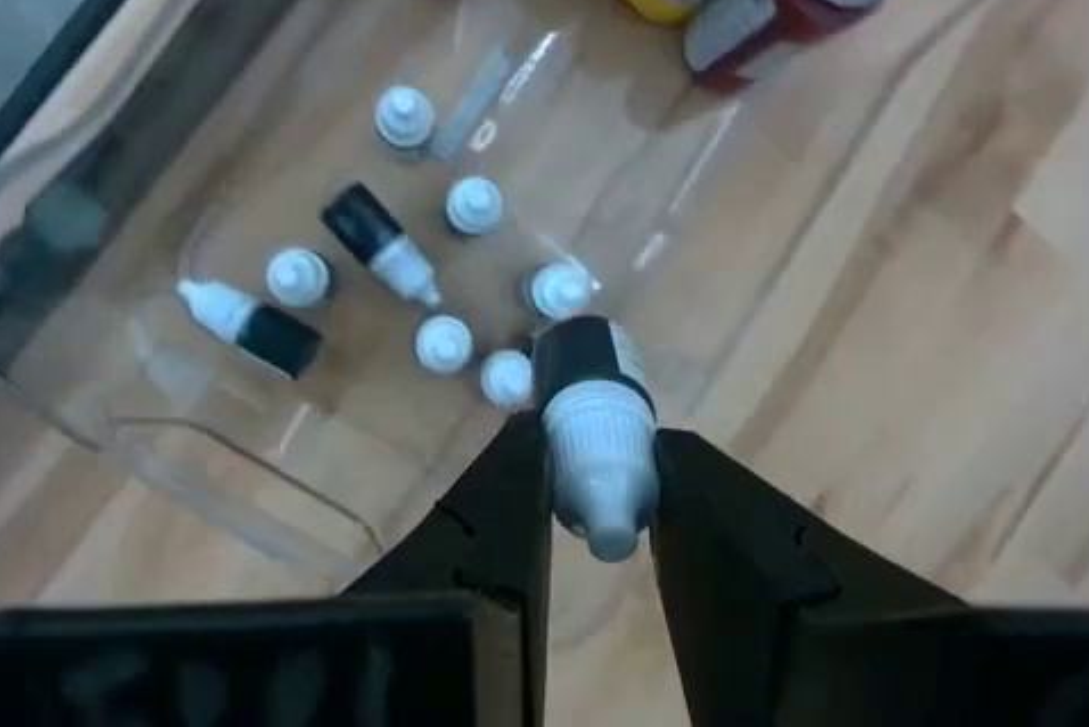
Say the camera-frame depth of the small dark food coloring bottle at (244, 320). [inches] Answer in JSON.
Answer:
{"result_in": 9.5}
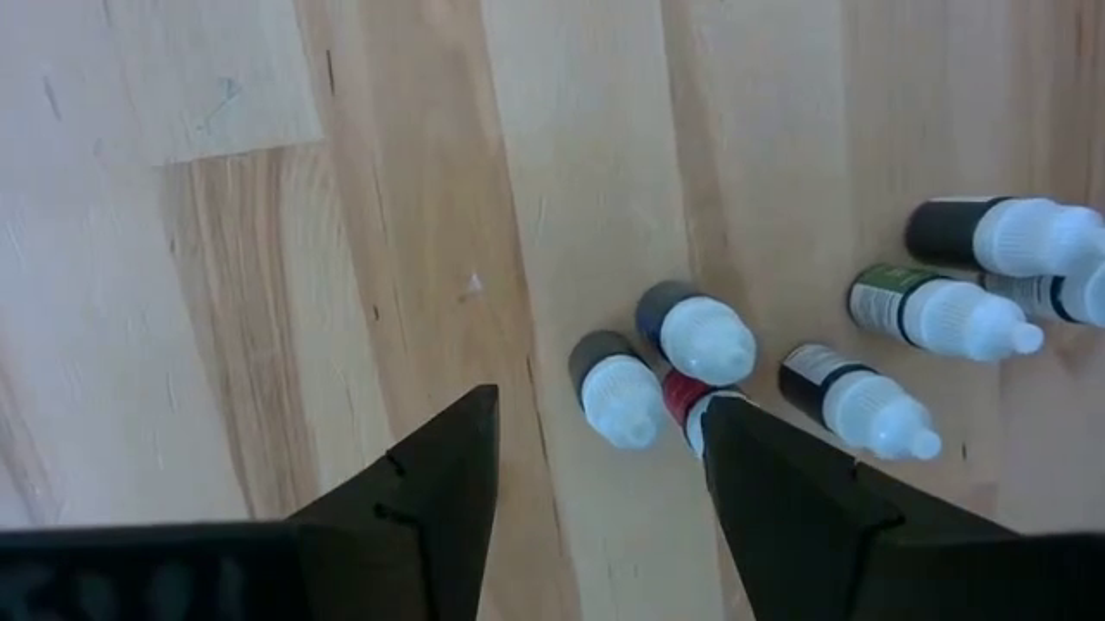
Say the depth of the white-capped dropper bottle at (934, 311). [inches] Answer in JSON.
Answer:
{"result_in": 4.9}
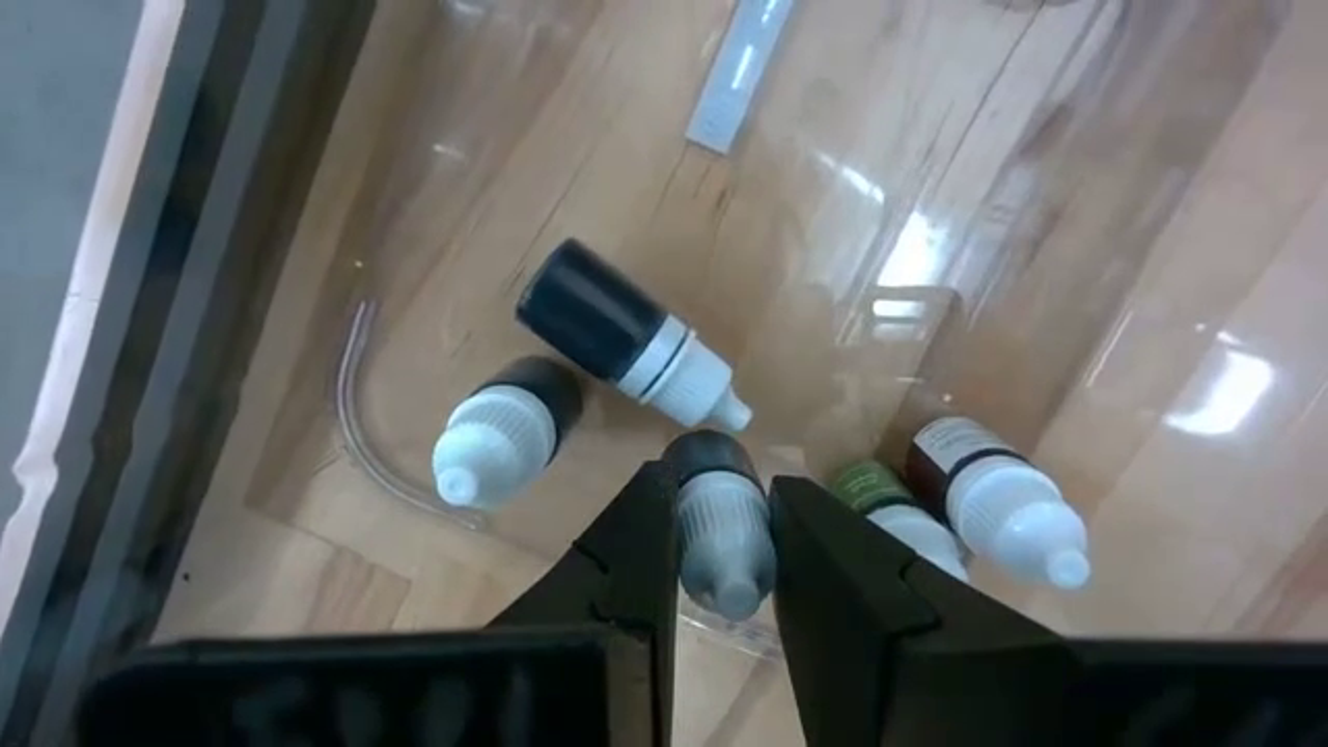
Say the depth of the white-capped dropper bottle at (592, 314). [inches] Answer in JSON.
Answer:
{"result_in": 4.7}
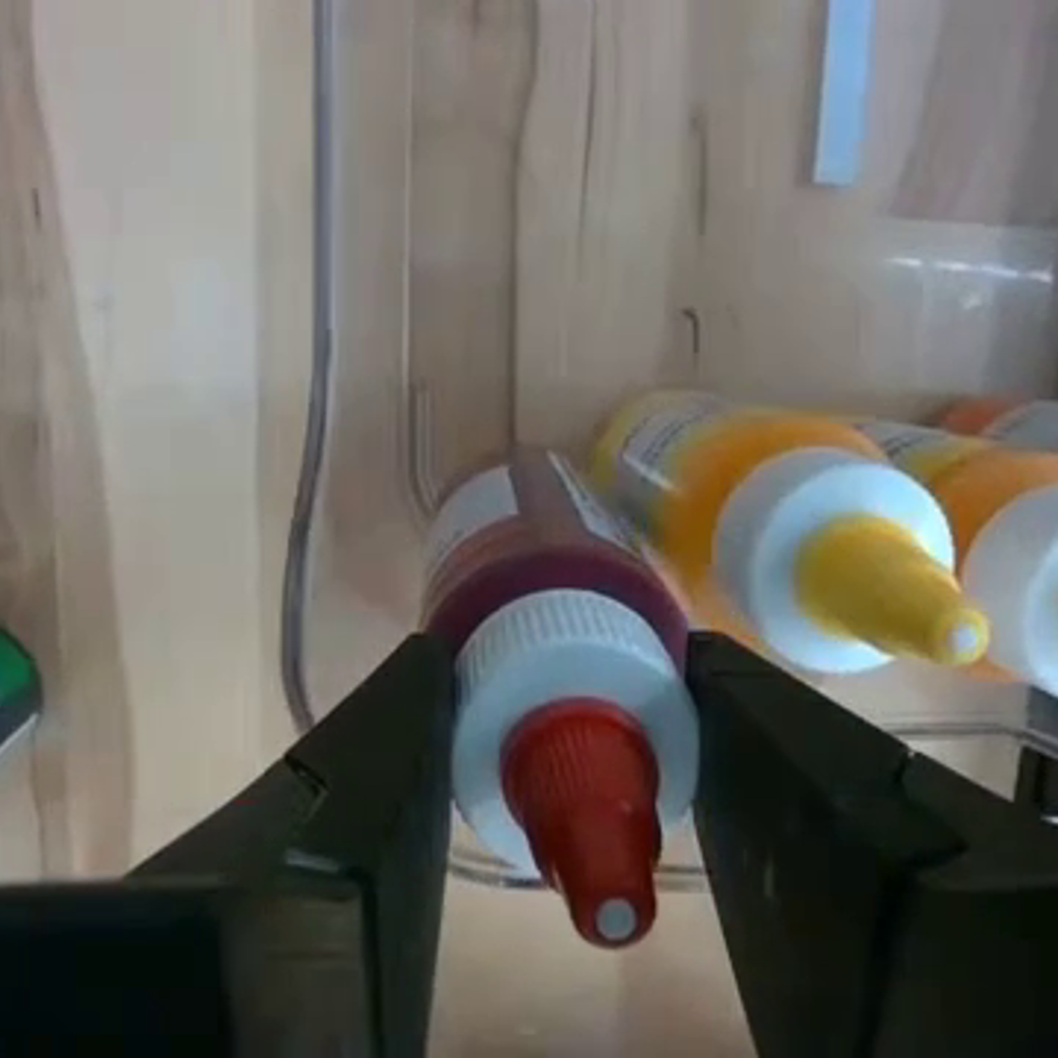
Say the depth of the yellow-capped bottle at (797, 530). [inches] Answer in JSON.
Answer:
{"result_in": 4.5}
